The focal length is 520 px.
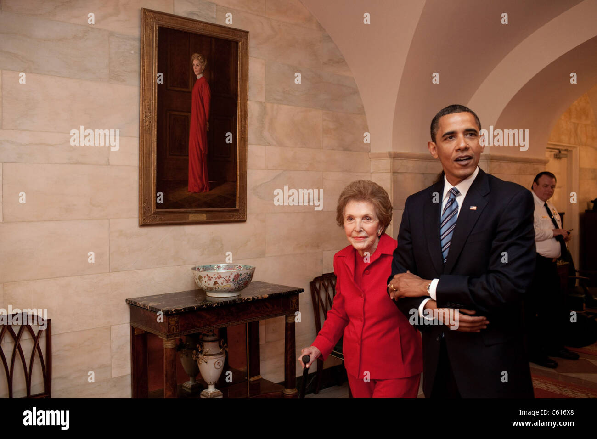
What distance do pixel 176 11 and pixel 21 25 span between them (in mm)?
1103

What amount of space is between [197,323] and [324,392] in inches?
74.2

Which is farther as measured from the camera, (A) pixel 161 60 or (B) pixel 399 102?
(B) pixel 399 102

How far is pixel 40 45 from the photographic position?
3305mm

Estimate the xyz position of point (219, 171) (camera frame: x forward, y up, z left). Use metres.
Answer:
(4.19, 0.39, 0.64)

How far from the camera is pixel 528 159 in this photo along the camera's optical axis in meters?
6.18

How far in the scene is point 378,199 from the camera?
2.28m

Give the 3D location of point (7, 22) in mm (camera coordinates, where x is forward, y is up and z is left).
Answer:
(3182, 1216, 1794)

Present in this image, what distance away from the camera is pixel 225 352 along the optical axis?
12.6 ft

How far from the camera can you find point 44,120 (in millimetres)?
3338

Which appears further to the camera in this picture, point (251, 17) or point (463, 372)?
point (251, 17)

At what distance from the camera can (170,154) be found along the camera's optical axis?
3.89 meters

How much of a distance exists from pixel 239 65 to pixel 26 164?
6.01 ft

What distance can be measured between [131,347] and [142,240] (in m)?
0.77

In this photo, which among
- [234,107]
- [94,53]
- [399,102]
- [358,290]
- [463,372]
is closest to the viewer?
[463,372]

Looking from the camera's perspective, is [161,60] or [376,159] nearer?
[161,60]

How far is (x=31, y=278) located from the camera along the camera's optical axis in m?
3.29

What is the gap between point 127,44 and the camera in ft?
12.1

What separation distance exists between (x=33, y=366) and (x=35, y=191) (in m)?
1.12

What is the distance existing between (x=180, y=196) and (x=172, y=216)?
0.16 meters

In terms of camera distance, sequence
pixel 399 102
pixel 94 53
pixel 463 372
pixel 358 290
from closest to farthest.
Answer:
pixel 463 372 → pixel 358 290 → pixel 94 53 → pixel 399 102

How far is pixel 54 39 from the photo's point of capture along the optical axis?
336 centimetres

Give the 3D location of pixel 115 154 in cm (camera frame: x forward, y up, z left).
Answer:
(364, 46, 129)
